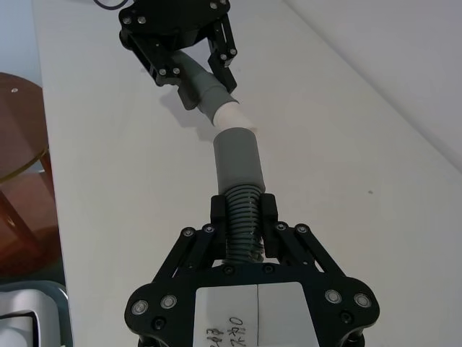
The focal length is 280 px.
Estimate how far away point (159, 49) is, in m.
0.209
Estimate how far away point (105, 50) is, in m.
0.407
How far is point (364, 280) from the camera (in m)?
0.250
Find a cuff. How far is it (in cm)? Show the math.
Position in the image: (237, 159)
Edges: (216, 163), (259, 158)
Size in pixels = sqrt((259 - 216)**2 + (163 - 158)**2) = 43 px
Physical size ~ 2.7 cm
Distance = focal length * physical size / size in pixels = 280 * 2.7 / 43 = 17.6 cm
